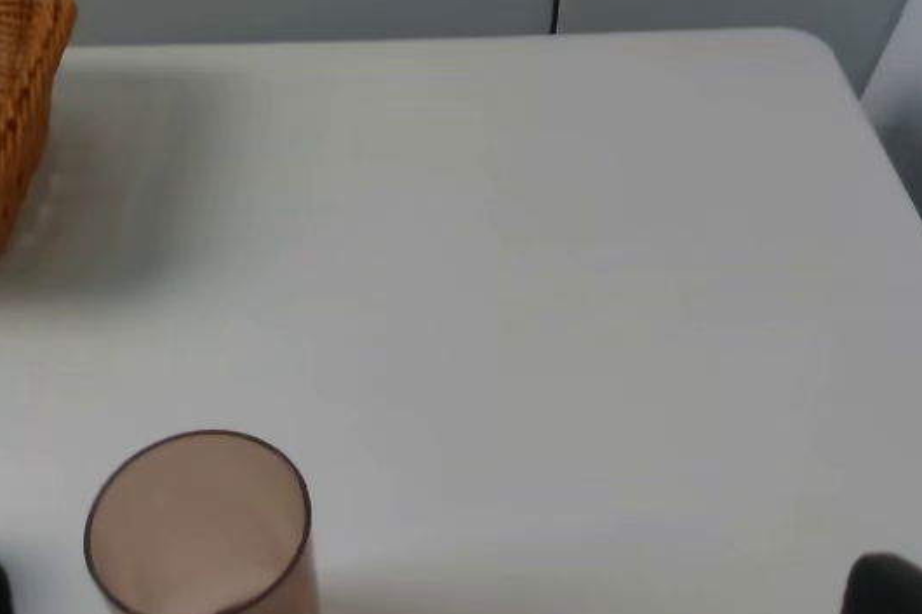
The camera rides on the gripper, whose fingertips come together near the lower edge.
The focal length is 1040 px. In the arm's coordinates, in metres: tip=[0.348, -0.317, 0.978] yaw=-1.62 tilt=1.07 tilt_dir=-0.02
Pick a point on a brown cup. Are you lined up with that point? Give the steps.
Brown cup: pixel (202, 576)
Where the gripper would land if it went straight down: below the image
Offset right in the image: about -0.084 m
Offset up in the image: about 0.128 m
Image right, in the arm's axes = (cos(yaw), sin(yaw)) = (cos(-1.62), sin(-1.62)) = (-0.049, -0.999)
Image up, in the arm's axes = (-sin(yaw), cos(yaw)) = (0.999, -0.049)
Move = offset right * image right + offset up * image up = -0.084 * (-0.049, -0.999) + 0.128 * (0.999, -0.049) = (0.132, 0.078) m
Target = tip + move = (0.348, -0.317) + (0.132, 0.078) = (0.480, -0.239) m
Distance to move = sqrt(0.132^2 + 0.078^2) = 0.153 m
Lined up (within 0.02 m)? 0.153 >= 0.02, so no
